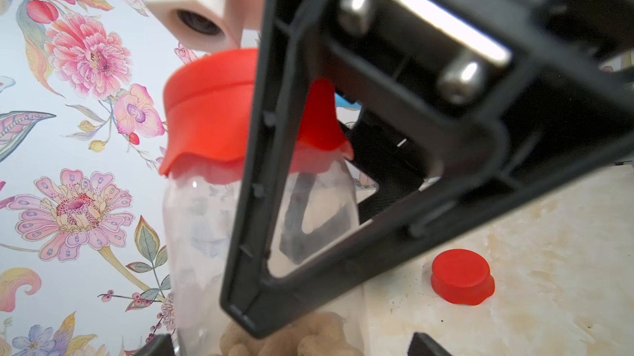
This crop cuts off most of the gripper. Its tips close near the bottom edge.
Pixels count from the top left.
Is the red lid located at (462,280) leftward or rightward of the gripper? Answer in a sentence.
Answer:
I'm going with right.
How much approach distance remains between the fingertips and the red lid located at (462,280)? Tell me briefly.
Answer:
18.1 centimetres along the approach axis.
